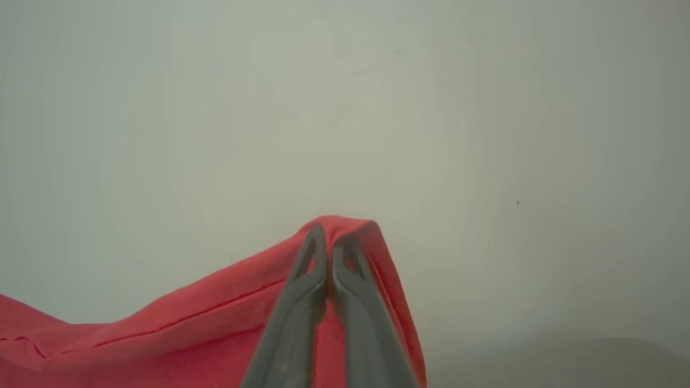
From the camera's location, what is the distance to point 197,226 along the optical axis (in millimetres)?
674

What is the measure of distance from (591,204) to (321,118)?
513 millimetres

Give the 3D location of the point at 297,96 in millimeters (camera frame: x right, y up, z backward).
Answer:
(-87, 181, -586)

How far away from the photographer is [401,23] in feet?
1.749

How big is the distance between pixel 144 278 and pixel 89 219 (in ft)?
0.566

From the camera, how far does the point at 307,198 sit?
0.621 metres

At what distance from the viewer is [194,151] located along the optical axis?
2.084ft

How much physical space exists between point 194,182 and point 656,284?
0.934 meters

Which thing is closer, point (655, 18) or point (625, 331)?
point (655, 18)

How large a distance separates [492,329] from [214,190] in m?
0.656

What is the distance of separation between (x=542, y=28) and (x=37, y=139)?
894mm

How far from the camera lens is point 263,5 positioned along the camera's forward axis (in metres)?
0.549

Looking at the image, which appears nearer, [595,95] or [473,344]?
[595,95]

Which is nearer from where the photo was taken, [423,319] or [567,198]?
[567,198]

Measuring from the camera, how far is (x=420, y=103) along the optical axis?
55.5cm

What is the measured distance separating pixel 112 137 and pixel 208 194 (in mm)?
196

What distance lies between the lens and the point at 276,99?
0.592 m

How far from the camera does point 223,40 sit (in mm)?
559

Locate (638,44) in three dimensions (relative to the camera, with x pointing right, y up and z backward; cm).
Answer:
(46.2, 23.6, -47.8)

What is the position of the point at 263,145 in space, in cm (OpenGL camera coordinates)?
(-16.2, 9.6, -61.5)

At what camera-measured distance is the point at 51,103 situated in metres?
0.538
